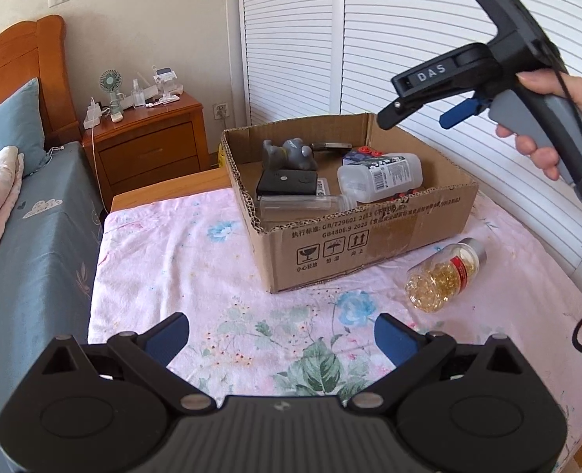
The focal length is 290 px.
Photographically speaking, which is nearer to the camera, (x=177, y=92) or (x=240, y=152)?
(x=240, y=152)

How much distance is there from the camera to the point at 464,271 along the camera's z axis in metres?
0.23

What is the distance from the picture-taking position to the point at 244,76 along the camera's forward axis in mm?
1321

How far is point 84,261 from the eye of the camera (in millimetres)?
597

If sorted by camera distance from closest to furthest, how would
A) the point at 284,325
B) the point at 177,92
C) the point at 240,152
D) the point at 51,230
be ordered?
the point at 284,325
the point at 240,152
the point at 51,230
the point at 177,92

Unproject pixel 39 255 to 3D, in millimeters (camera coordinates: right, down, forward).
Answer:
(-506, 32, 425)

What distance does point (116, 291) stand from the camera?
10.35 inches

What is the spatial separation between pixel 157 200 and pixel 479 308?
0.43 m

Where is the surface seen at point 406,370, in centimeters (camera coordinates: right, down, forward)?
(3.2, 3.7, 7.1)

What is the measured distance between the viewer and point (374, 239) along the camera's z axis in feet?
0.85

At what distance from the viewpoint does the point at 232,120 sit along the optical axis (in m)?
1.49

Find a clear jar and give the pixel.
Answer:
(297, 205)

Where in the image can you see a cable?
(575, 342)

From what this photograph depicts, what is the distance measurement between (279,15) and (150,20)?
60.9 cm

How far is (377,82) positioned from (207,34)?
983 millimetres

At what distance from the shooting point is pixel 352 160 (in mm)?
375

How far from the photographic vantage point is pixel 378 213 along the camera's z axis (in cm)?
24.2

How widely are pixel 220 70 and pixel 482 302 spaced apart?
1.49 m

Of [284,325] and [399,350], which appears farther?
[284,325]

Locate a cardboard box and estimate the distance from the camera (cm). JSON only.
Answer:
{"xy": [368, 238], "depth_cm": 25.7}
